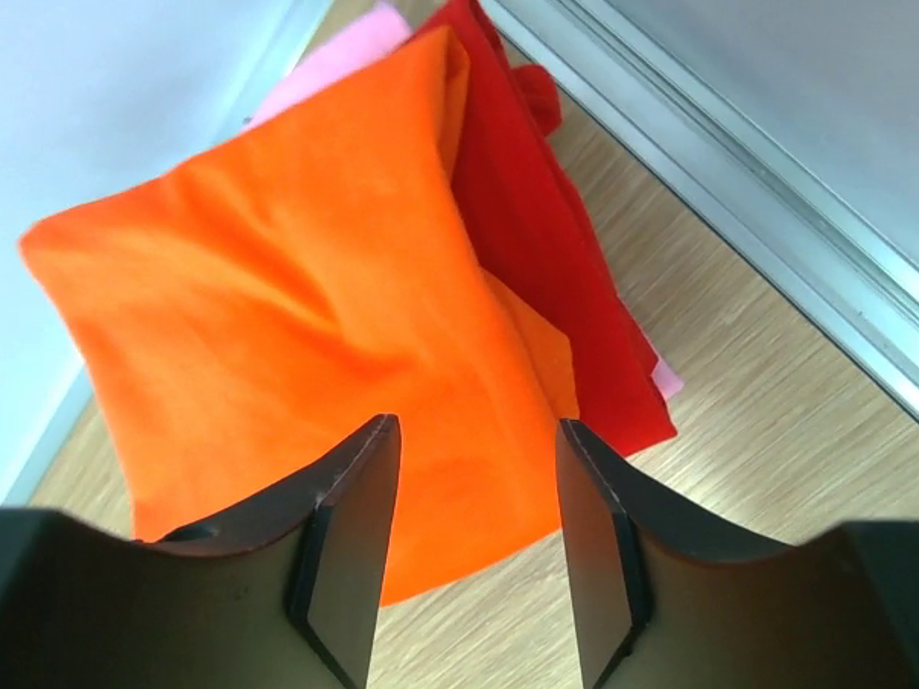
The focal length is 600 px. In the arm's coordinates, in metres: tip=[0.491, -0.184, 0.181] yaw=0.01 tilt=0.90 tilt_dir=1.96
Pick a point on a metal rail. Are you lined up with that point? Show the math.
Metal rail: pixel (726, 165)
Going straight down, the gripper lands at: (550, 404)
Offset right in the image ≈ 0.048 m
Offset up in the image ≈ 0.102 m
Image right, in the arm's axes = (cos(yaw), sin(yaw)) = (cos(0.01), sin(0.01)) = (1.000, 0.010)
Image up, in the arm's axes = (-sin(yaw), cos(yaw)) = (-0.010, 1.000)
Move = offset right × image right + offset up × image up = 0.048 × (1.000, 0.010) + 0.102 × (-0.010, 1.000) = (0.047, 0.102) m
Target = tip + move = (0.491, -0.184) + (0.047, 0.102) = (0.538, -0.082) m
Distance to move = √(0.047² + 0.102²) = 0.112 m
Lined up (within 0.02 m)? 0.112 ≥ 0.02, so no
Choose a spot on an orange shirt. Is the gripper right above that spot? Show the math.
Orange shirt: pixel (285, 301)
Going straight down, the gripper lands at: (550, 404)
Offset right in the image ≈ -0.112 m
Offset up in the image ≈ 0.036 m
Image right, in the arm's axes = (cos(yaw), sin(yaw)) = (cos(0.01), sin(0.01)) = (1.000, 0.010)
Image up, in the arm's axes = (-sin(yaw), cos(yaw)) = (-0.010, 1.000)
Move = offset right × image right + offset up × image up = -0.112 × (1.000, 0.010) + 0.036 × (-0.010, 1.000) = (-0.112, 0.035) m
Target = tip + move = (0.491, -0.184) + (-0.112, 0.035) = (0.379, -0.149) m
Distance to move = √((-0.112)² + 0.035²) = 0.117 m
Lined up (within 0.02 m)? 0.117 ≥ 0.02, so no
